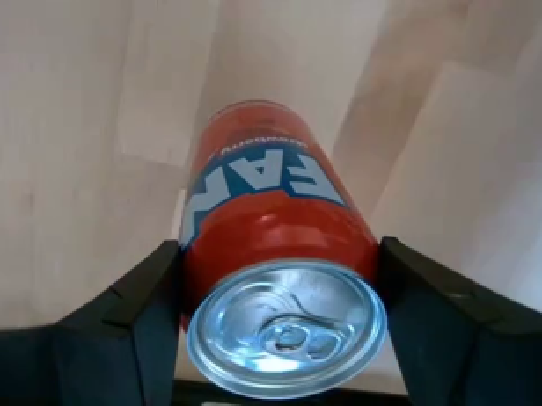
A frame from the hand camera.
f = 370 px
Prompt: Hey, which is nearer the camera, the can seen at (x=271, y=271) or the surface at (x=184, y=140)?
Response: The can seen at (x=271, y=271)

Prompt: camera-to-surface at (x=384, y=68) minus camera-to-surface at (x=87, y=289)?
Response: -0.039 metres

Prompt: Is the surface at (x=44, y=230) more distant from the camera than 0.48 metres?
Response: No

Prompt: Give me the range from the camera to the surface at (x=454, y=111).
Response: 0.247 metres

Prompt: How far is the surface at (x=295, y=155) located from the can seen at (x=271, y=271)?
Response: 0.043 metres

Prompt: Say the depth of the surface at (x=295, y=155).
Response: 0.115 metres

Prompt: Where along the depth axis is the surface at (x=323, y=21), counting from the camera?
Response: 0.210 metres

